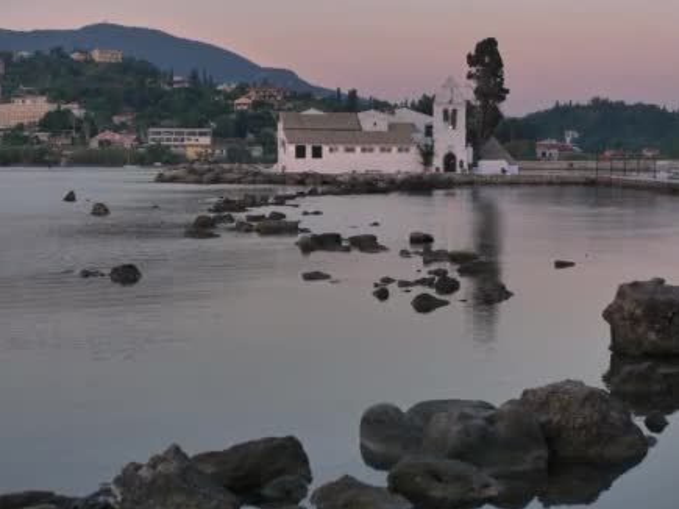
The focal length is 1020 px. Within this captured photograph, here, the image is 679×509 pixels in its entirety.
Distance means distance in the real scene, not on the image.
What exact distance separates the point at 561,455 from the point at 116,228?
115 feet

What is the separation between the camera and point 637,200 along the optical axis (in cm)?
6659

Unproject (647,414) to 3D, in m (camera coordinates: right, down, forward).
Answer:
(4.09, 2.13, 13.57)

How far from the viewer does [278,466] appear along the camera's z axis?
10662mm

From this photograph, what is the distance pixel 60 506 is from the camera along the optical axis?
974 centimetres

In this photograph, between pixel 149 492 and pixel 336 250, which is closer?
pixel 149 492

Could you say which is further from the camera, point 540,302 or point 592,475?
point 540,302

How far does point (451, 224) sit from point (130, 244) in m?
15.6

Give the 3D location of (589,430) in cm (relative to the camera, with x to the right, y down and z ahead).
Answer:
(284, 199, 1158)

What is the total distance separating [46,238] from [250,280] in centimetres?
1681

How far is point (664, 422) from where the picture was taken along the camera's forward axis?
42.9ft

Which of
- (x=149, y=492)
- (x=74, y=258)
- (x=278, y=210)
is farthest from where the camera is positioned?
(x=278, y=210)

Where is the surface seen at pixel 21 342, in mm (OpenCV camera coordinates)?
(-5691, 1576, 18314)

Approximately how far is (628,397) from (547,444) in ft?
10.9

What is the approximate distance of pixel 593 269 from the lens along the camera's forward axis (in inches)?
1139

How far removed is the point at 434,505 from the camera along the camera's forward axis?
10.1 metres

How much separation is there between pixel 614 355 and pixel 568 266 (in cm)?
1269

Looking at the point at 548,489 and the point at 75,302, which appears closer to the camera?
the point at 548,489

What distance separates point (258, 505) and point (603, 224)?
38.8m

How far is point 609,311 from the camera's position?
17212mm

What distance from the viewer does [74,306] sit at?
22237mm

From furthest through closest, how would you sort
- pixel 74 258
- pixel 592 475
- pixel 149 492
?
pixel 74 258, pixel 592 475, pixel 149 492

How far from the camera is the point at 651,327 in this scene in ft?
54.0
